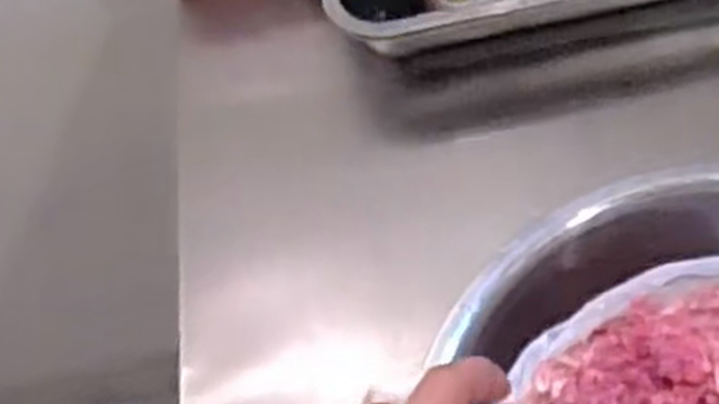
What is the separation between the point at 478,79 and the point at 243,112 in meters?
0.157

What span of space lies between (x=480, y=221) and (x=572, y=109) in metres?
0.107

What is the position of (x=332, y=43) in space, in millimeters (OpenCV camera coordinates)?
(-18, -112, 779)

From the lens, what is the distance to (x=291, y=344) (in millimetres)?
644

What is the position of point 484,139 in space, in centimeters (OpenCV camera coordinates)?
(8.3, -4.2, 72.4)

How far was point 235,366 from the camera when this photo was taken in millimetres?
639

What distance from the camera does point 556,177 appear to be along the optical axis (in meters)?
0.695

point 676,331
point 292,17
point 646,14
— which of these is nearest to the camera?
point 676,331

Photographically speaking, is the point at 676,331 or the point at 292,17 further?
the point at 292,17

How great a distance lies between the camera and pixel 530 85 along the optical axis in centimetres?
70.9

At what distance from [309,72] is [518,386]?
1.129 ft

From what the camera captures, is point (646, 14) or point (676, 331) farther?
point (646, 14)

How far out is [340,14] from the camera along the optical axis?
717 millimetres

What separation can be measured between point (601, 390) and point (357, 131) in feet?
1.043

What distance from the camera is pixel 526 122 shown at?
2.389ft

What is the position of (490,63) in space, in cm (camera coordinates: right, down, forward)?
(8.4, -8.9, 69.8)

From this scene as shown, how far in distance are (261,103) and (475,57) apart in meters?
0.149

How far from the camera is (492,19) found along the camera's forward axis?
68.1 cm

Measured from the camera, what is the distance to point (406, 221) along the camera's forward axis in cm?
69.2

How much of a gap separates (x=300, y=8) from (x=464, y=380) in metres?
0.434

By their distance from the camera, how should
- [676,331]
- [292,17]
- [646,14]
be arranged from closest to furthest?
1. [676,331]
2. [646,14]
3. [292,17]

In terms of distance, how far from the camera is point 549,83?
71.0cm
